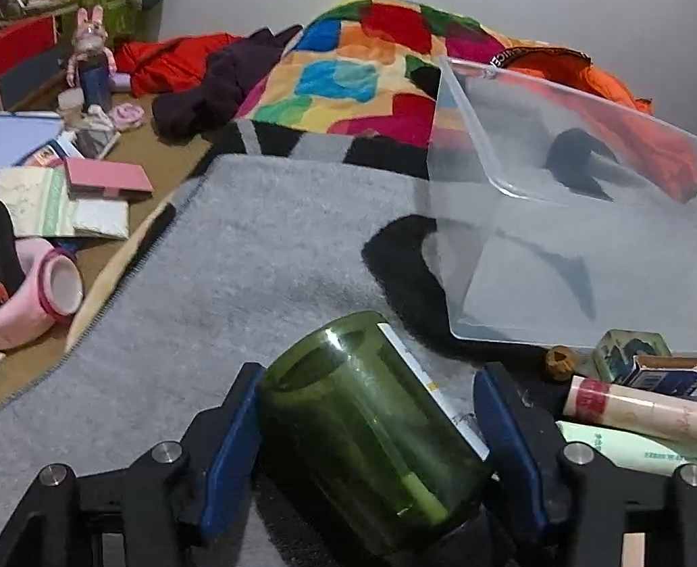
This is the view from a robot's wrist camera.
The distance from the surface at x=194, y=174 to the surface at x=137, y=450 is 174 millimetres.
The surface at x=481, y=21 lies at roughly 1414 millimetres from the camera.
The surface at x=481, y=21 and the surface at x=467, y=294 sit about 1748 millimetres from each other.
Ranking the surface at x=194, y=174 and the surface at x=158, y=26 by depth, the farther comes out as the surface at x=158, y=26.
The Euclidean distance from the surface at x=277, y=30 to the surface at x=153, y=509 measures 1862 millimetres.
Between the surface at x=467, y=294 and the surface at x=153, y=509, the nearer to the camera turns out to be the surface at x=153, y=509.
